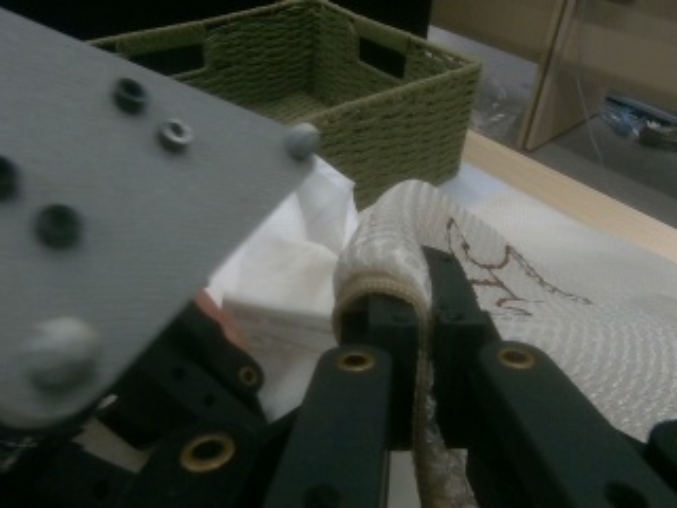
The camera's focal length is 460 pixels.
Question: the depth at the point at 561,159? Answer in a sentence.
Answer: Seen from the camera, the point at 561,159 lies at a depth of 191cm.

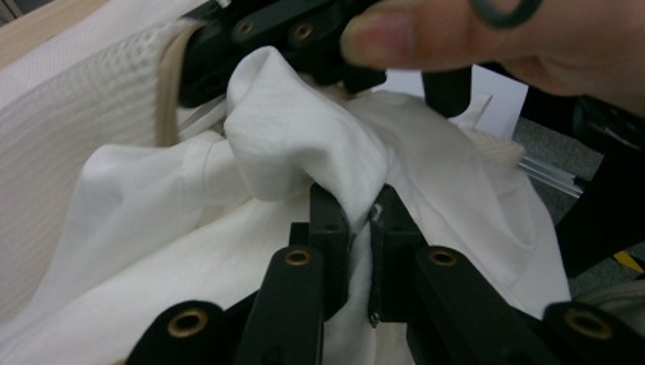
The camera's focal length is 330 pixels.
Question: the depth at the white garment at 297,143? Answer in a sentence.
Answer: Seen from the camera, the white garment at 297,143 lies at a depth of 9cm.

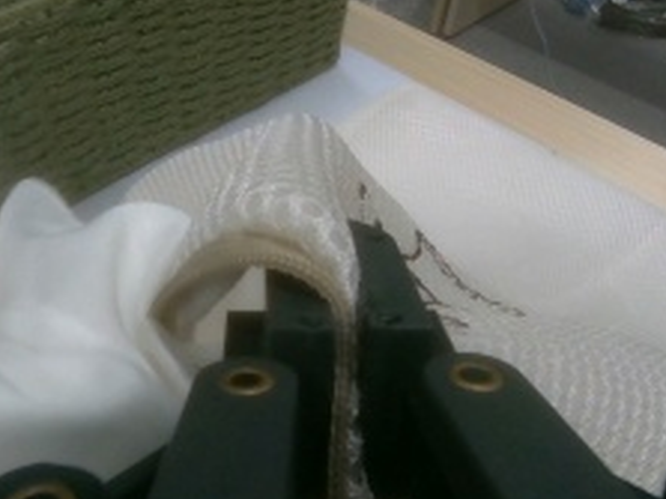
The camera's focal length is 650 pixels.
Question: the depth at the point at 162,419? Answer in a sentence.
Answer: Seen from the camera, the point at 162,419 lies at a depth of 11cm.

